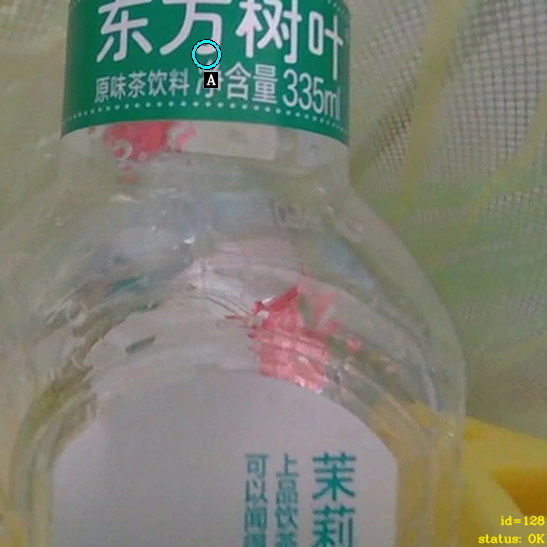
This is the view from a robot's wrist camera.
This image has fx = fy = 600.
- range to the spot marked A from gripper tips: 57 mm
